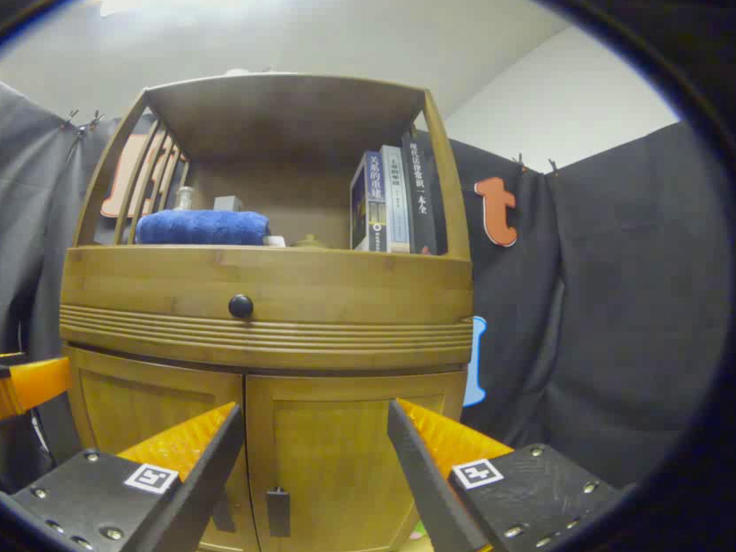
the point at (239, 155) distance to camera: 25 inches.
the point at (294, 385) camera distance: 11 inches.
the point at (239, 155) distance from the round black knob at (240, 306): 23 inches.
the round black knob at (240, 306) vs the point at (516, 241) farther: The point at (516, 241).
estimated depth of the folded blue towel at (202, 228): 12 inches.
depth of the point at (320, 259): 12 inches.
